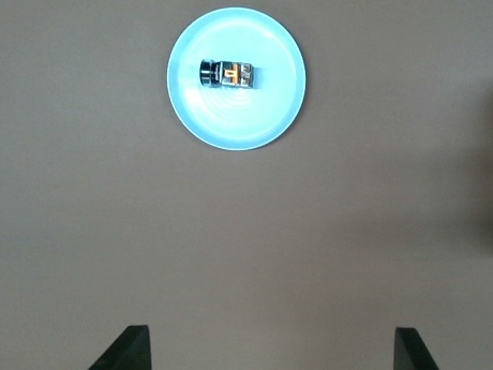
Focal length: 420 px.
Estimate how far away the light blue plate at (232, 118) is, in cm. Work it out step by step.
True size: about 18.5 cm
Opposite edges: (236, 8), (236, 149)
Size in pixels = 149 - 8 = 141 px
Depth = focal length * true size / size in pixels = 420 * 18.5 / 141 = 55.1 cm
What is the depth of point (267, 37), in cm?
55.5
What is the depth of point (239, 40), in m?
0.558
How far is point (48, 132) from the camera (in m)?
0.586
